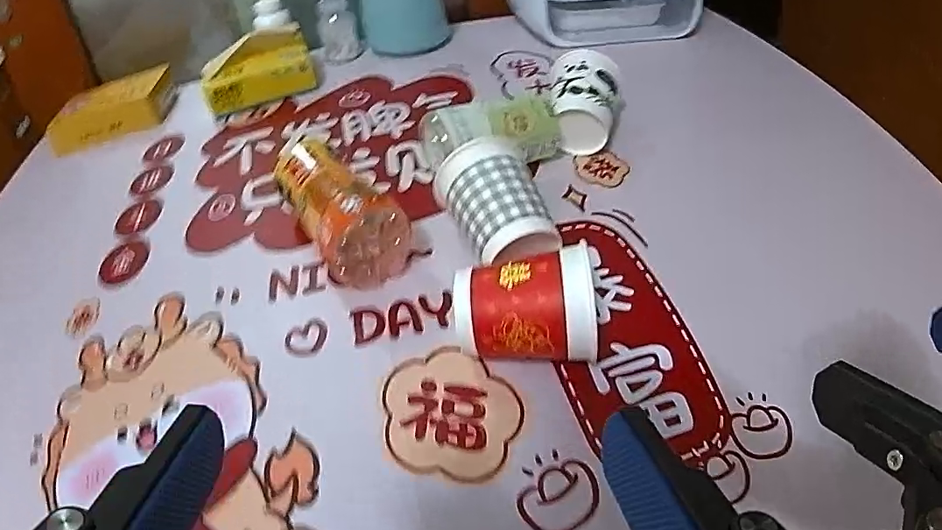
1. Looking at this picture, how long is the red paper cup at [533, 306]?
Somewhere around 7.7 centimetres.
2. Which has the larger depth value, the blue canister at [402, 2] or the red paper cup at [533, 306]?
The blue canister is the more distant one.
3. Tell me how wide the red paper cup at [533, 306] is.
Best guess: 5.5 centimetres.
